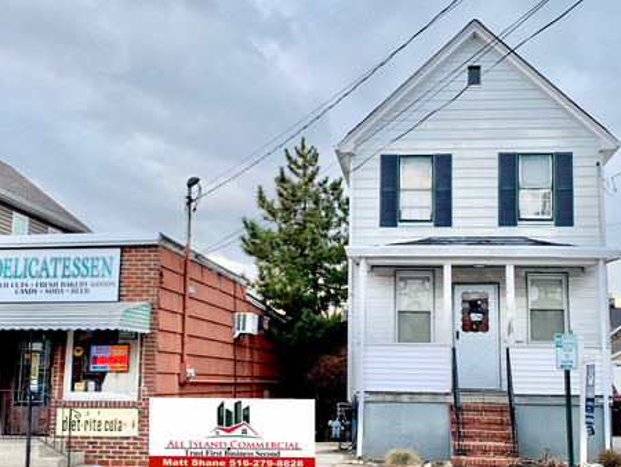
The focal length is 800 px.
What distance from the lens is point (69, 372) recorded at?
47.2 feet

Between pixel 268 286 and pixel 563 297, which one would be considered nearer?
pixel 563 297

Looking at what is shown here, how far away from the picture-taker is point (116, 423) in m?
13.9

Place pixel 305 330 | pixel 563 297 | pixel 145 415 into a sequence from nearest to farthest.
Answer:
1. pixel 145 415
2. pixel 563 297
3. pixel 305 330

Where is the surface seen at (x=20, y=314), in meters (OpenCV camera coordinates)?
(-4.93, 1.38, 13.98)

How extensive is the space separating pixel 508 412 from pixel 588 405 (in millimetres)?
1552

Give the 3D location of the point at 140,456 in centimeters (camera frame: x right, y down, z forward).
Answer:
(-292, 383, 1385)

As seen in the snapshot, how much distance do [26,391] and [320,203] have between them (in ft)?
47.5

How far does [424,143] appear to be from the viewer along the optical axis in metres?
18.6

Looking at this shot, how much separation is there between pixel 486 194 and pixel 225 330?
22.2 feet

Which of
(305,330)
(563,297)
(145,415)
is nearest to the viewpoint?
(145,415)

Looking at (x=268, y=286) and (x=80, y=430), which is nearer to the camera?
(x=80, y=430)

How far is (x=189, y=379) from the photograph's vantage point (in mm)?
15753

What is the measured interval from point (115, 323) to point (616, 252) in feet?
31.1

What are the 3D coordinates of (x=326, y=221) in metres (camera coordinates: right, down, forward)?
(0.55, -0.39, 27.12)

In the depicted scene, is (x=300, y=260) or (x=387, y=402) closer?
(x=387, y=402)

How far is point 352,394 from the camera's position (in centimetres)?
1759

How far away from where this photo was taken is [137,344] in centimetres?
1424

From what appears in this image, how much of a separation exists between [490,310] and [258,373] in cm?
761

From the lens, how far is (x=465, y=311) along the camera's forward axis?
17453mm

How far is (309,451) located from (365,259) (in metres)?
4.78

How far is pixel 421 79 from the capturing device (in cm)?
1871

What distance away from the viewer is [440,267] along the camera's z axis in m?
17.6
